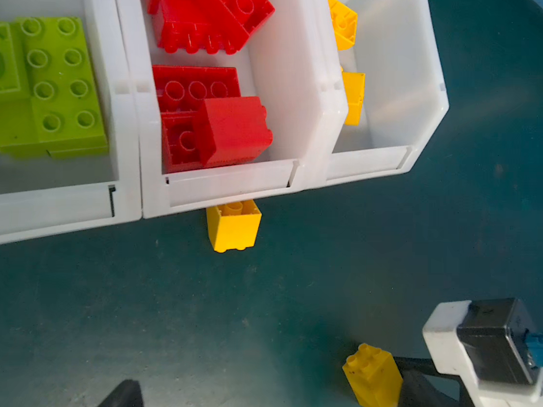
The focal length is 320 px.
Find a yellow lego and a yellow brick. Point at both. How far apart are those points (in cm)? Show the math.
Yellow lego: pixel (371, 370), depth ≈ 26.7 cm
Yellow brick: pixel (342, 15), depth ≈ 29.4 cm
Gap in the image plane ≈ 28.7 cm
Depth gap = 29.4 - 26.7 = 2.7 cm
Total distance = sqrt(gap in the image plane^2 + depth gap^2) = sqrt(28.7^2 + 2.7^2) = 28.8 cm
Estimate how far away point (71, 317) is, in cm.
20.2
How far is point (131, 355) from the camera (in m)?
0.214
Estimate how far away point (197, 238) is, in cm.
24.1
